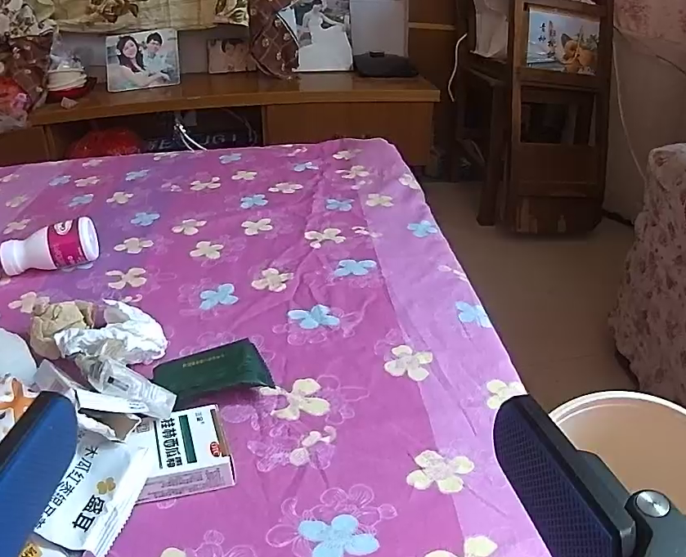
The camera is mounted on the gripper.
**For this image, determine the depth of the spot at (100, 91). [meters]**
1.457m

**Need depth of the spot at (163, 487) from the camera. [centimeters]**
25.9cm

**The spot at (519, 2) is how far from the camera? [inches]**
47.2in

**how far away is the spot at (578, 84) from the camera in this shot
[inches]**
52.8in

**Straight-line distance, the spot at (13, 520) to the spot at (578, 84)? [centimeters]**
162.4cm

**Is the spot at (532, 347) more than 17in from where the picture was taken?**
yes

